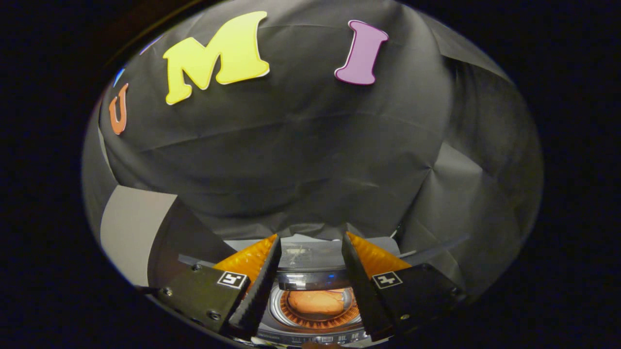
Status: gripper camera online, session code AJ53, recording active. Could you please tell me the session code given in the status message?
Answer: The session code is AJ53.
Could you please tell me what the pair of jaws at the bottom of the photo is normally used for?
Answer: Gripping and holding objects
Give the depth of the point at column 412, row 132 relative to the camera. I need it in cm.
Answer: 41.1
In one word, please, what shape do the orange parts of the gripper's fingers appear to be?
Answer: Triangular
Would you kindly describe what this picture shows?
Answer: A fisheye view shows a two-fingered gripper with orange finger parts in front of a dark backdrop with the colourful letters U, M and I on it, and a round item with a brown centre between the fingers.
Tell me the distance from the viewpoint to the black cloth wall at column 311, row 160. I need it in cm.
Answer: 50.7
